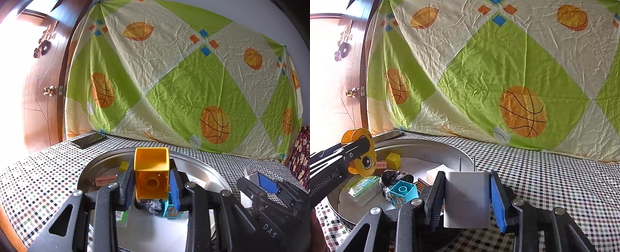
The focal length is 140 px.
What's the spatial distance between the checkered tablecloth at pixel (568, 187) and the spot at pixel (405, 183)? (in centimetres) Roughly is fine.
34 cm
The spot at pixel (369, 198) and the spot at pixel (502, 108): distance? (in centimetres) Roughly is fine.
42 cm
distance the spot at pixel (460, 35) and the spot at pixel (351, 105)
(in centimetres) Roughly is fine.
76 cm
How far apart, point to point, are the spot at pixel (495, 45) and the spot at pixel (405, 135)? (in centimetres) Roughly is fine.
48 cm
From the camera, how far is the checkered tablecloth at pixel (568, 187)? (in centimetres) Roughly is fine.
24 cm
Is the spot at pixel (405, 183) at a shallower depth than the spot at pixel (502, 108)? True or false?
True
